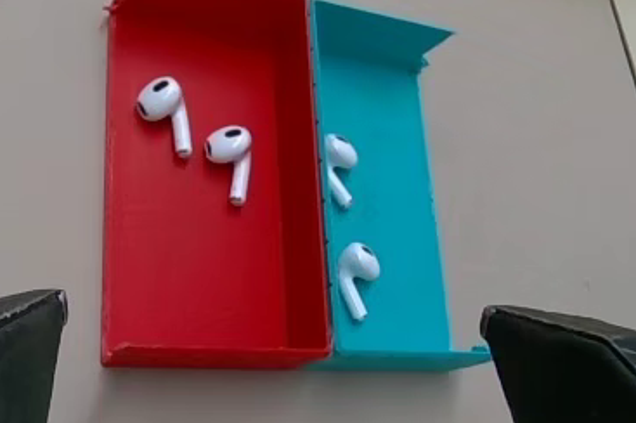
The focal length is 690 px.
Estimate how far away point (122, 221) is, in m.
0.241
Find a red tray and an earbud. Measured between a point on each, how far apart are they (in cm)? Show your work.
Red tray: at (212, 285), depth ≈ 24.6 cm
Earbud: at (162, 96), depth ≈ 24.9 cm
Offset across the image ≈ 7.1 cm
Depth offset = 24.9 − 24.6 = 0.3 cm
Straight-line distance = √(offset across the image² + depth offset²) = √(7.1² + 0.3²) = 7.1 cm
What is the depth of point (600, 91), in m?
0.362
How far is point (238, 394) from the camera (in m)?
0.237
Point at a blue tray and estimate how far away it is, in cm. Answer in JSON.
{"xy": [369, 56], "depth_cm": 29.9}
